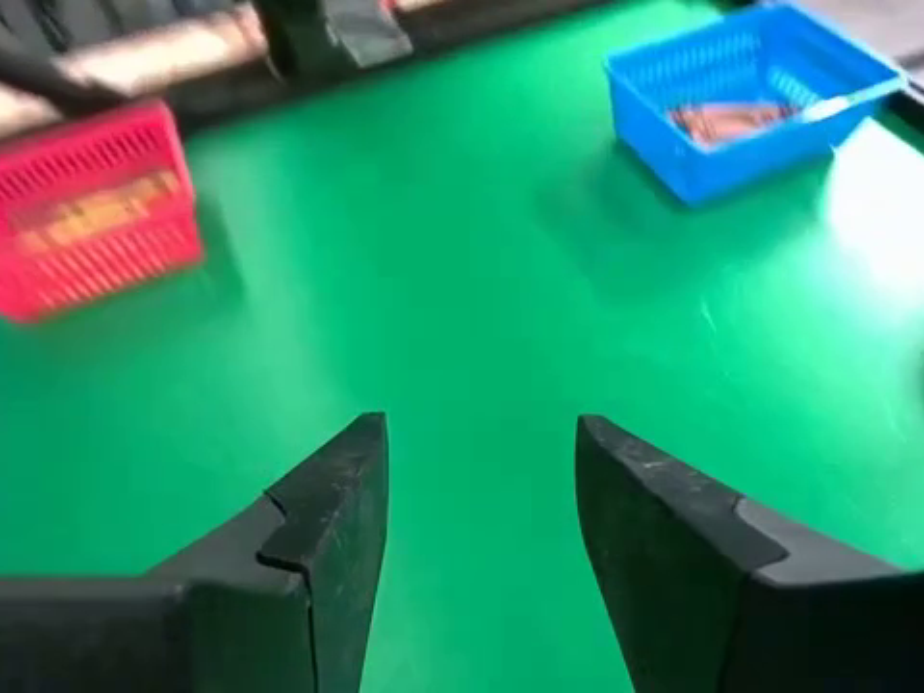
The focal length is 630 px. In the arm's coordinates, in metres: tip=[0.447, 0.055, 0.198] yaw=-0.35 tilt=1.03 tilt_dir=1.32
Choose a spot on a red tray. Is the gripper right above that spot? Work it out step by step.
Red tray: at (66, 208)
Spot straight below the gripper: (531, 670)
Gap right in the picture ≈ -0.302 m
Gap up in the picture ≈ 0.294 m
Picture right, in the arm's axes = (cos(yaw), sin(yaw)) = (cos(-0.35), sin(-0.35)) = (0.939, -0.343)
Picture up, in the arm's axes = (-sin(yaw), cos(yaw)) = (0.343, 0.939)
Move = gap right × picture right + gap up × picture up = -0.302 × (0.939, -0.343) + 0.294 × (0.343, 0.939) = (-0.183, 0.380) m
Target = tip + move = (0.447, 0.055) + (-0.183, 0.380) = (0.264, 0.435) m
Length of the move = √((-0.183)² + 0.380²) = 0.422 m
Lined up (within 0.02 m)? 0.422 ≥ 0.02, so no
